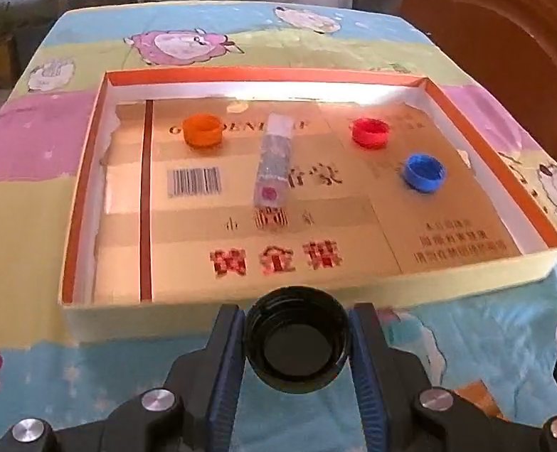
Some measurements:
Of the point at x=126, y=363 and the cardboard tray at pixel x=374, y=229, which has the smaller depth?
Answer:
point at x=126, y=363
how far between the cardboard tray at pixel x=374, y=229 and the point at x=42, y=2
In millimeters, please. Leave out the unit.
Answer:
1942
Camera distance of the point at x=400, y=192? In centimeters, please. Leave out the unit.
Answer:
30.3
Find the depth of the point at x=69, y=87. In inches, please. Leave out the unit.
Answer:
14.4
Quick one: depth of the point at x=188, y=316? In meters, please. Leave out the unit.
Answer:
0.197
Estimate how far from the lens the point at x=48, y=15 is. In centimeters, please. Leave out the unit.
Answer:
152.5
